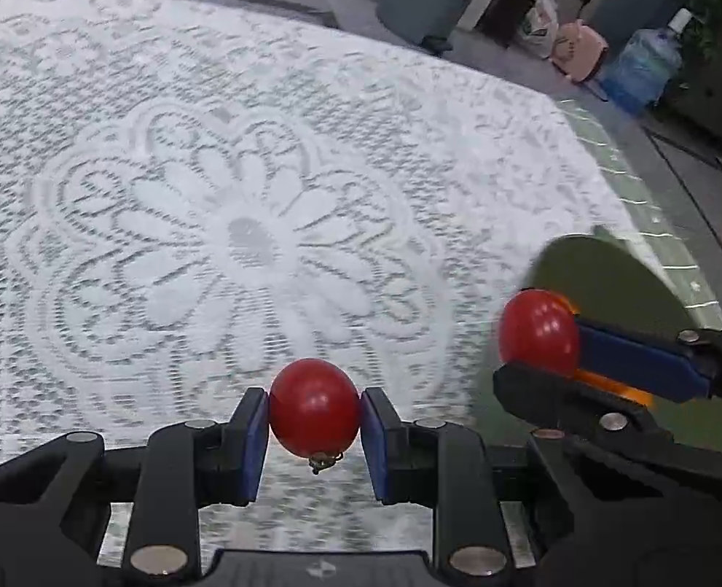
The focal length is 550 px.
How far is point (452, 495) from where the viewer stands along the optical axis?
3.13 inches

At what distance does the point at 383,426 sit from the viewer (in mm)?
117

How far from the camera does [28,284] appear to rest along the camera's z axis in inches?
8.91

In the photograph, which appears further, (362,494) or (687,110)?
(687,110)

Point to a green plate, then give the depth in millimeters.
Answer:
[610, 289], 337 millimeters

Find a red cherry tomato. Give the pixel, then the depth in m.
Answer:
(315, 406), 0.144 m

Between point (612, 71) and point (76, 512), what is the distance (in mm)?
2703

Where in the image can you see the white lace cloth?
(100,195)

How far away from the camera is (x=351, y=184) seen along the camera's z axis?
0.37m

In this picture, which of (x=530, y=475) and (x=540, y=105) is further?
(x=540, y=105)

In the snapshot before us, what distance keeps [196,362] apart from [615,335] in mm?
183

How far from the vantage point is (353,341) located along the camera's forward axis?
296 millimetres

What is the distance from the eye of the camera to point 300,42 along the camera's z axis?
18.03 inches

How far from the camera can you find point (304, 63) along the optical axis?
1.441 feet

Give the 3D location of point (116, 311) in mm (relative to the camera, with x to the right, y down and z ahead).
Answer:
(-117, 9, 243)

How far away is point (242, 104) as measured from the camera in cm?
37.1

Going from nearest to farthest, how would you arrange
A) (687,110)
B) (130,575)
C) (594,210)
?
(130,575), (594,210), (687,110)

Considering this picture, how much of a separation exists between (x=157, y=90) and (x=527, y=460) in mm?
346

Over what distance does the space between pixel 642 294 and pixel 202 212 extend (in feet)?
0.95

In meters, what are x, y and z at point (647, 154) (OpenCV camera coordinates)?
(1.230, -0.572, 2.036)
